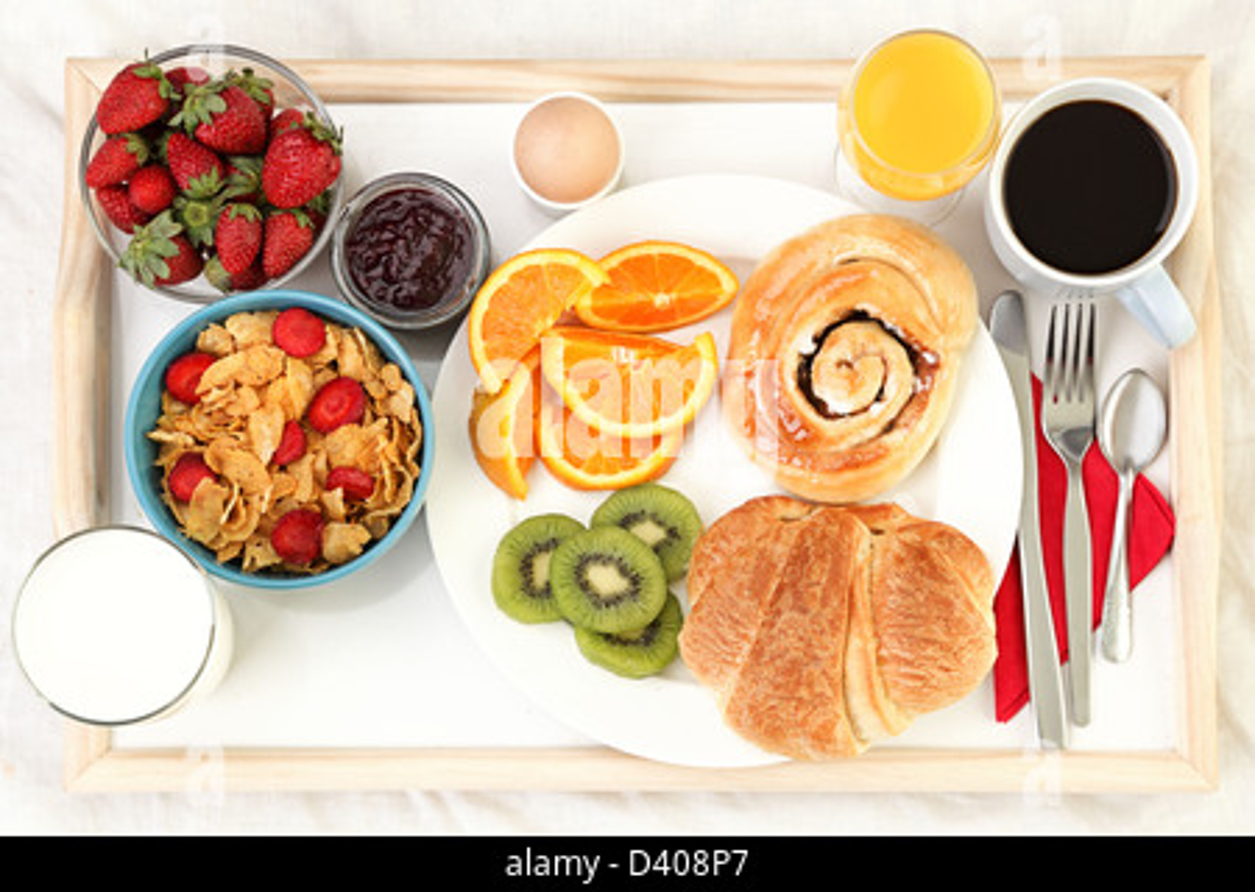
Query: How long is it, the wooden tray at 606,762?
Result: approx. 53.6 centimetres
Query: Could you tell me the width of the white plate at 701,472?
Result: approx. 26.5 centimetres
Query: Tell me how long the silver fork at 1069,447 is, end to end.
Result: approx. 19.2 centimetres
